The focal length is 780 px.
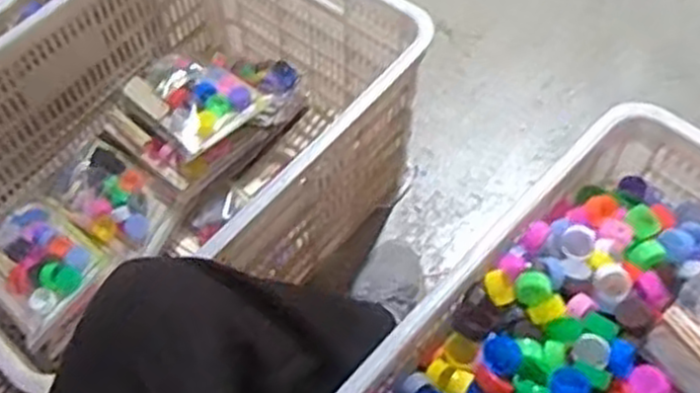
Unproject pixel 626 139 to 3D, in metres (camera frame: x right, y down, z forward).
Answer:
(0.297, -0.064, 0.879)

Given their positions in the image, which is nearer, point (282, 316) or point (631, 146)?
point (282, 316)

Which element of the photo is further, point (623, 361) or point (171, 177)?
point (171, 177)

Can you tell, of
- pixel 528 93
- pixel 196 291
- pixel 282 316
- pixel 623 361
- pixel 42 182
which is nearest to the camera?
pixel 196 291

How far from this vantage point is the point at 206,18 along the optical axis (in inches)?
45.33

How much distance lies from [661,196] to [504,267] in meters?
0.23

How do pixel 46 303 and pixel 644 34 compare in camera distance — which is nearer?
pixel 46 303

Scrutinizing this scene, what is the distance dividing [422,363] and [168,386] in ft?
0.87

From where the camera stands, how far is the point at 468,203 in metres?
1.13

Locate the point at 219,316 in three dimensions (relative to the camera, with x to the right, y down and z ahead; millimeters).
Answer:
(-104, 94, 616)

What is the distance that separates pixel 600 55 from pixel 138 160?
737 mm

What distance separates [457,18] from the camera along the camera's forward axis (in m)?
1.32

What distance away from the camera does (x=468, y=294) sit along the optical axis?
77.8 centimetres

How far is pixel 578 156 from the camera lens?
0.82 metres

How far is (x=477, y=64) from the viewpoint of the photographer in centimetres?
127.5

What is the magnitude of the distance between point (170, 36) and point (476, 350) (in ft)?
2.15

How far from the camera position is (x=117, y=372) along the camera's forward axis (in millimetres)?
584

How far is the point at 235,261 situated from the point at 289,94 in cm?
34.9

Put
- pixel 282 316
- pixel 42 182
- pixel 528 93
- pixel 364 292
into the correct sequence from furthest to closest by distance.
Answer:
pixel 528 93 > pixel 42 182 > pixel 364 292 > pixel 282 316

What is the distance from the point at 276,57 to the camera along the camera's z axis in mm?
1173

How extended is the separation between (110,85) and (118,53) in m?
0.05

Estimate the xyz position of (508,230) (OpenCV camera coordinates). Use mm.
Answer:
(152, 31, 780)

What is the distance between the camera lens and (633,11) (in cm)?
129.8
